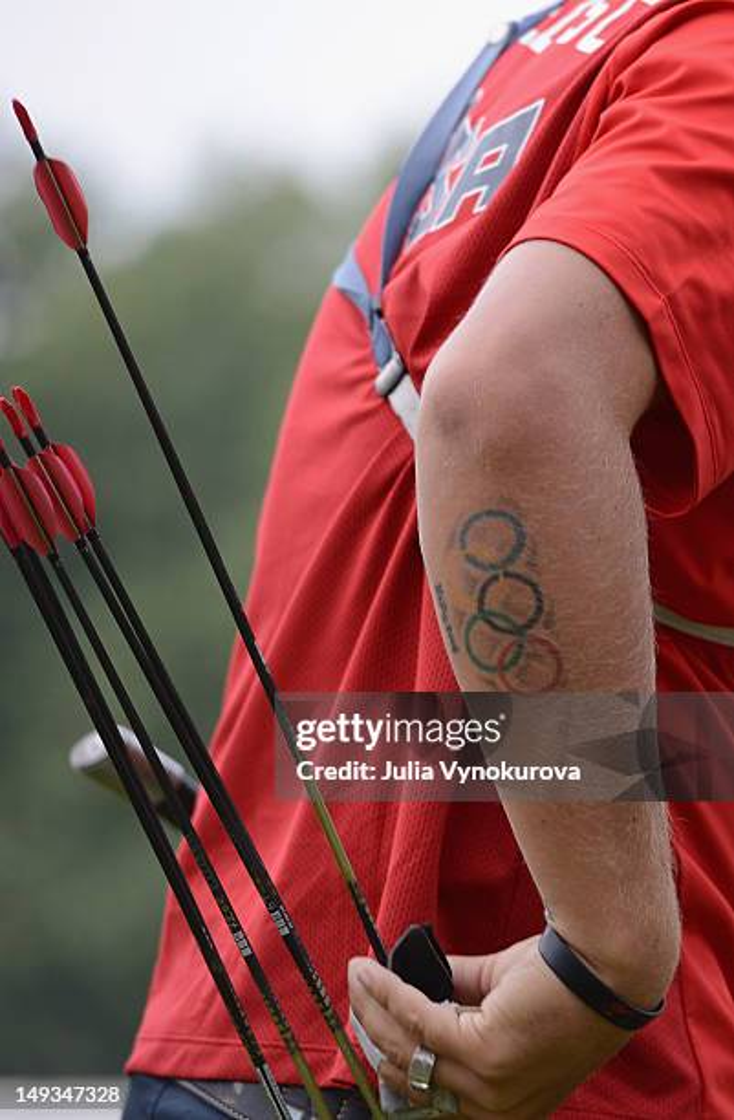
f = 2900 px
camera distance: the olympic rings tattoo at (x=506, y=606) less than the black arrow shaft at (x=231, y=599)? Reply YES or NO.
YES
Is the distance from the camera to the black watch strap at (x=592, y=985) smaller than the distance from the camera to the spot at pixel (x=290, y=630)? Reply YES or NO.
YES
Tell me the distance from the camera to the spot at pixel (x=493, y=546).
about 1.46m
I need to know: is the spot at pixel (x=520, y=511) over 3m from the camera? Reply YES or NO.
NO
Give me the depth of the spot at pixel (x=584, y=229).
about 1.45m
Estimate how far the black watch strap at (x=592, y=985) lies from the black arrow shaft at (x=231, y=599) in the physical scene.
about 0.34m
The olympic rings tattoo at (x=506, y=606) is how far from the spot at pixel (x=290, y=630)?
about 0.31m
